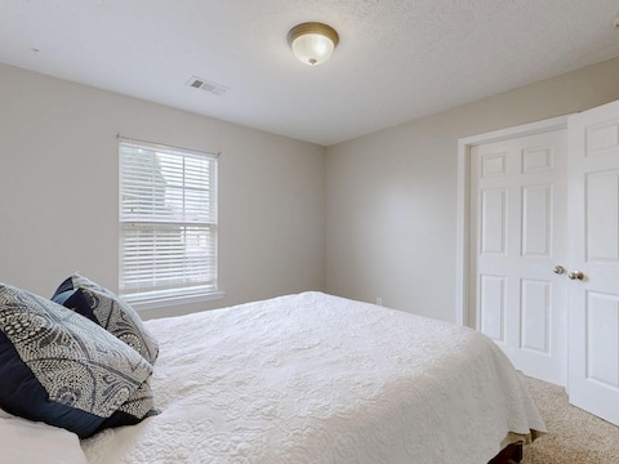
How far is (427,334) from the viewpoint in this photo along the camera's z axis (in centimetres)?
156

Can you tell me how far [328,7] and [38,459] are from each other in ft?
6.83

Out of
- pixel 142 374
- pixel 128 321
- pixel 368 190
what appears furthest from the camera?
pixel 368 190

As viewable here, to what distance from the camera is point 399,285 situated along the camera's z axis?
356 centimetres

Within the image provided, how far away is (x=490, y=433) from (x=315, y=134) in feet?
11.3

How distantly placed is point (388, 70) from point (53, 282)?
311 cm

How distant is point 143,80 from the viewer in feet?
8.62

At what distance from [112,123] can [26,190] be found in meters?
0.84

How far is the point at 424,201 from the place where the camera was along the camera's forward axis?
331cm

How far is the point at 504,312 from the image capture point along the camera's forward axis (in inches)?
109

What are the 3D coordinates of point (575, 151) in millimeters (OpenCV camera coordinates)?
(1907, -575, 2188)

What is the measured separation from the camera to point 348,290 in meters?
4.14

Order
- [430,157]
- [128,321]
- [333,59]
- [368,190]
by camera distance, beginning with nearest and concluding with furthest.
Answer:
[128,321] < [333,59] < [430,157] < [368,190]

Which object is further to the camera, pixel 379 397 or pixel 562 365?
pixel 562 365

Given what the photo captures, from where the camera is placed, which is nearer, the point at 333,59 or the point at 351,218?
the point at 333,59

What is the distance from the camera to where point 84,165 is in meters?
2.76

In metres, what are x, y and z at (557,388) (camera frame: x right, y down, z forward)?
(1.94, 1.22, 2.39)

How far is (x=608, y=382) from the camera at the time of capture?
1972 millimetres

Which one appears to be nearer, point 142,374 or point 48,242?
point 142,374

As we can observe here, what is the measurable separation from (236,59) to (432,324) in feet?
7.13

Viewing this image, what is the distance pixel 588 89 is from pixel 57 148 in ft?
13.5

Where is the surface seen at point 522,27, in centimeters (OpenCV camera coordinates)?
(129, -122, 185)

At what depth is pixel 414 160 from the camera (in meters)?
3.40
